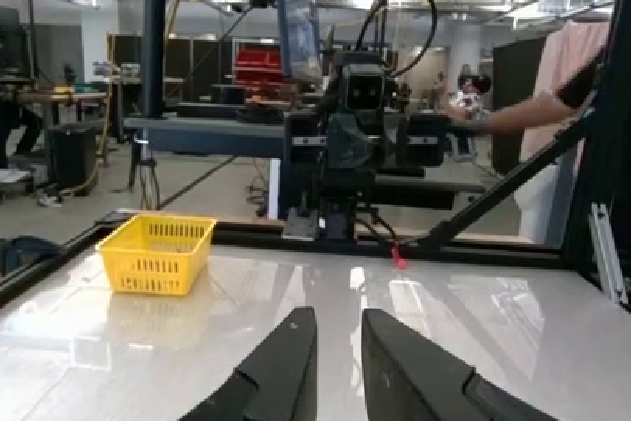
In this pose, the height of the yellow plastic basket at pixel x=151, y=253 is 5.6 cm.
